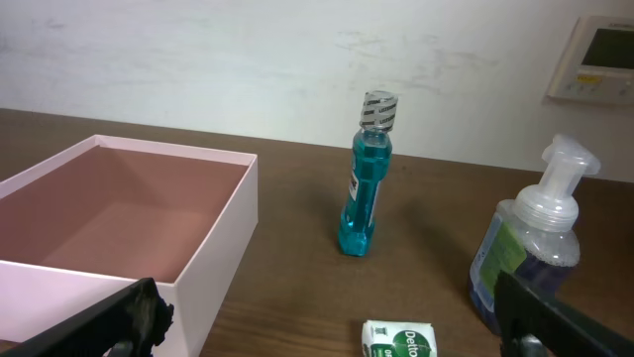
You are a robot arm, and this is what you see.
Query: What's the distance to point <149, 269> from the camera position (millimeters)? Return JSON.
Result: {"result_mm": 319}
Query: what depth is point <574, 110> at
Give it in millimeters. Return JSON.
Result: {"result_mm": 552}
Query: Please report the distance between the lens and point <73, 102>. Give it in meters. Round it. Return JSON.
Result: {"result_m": 0.64}
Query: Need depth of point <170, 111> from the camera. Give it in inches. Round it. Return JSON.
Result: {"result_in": 25}
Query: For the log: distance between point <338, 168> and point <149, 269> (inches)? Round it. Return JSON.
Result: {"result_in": 13}
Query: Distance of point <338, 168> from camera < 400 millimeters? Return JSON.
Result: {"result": false}
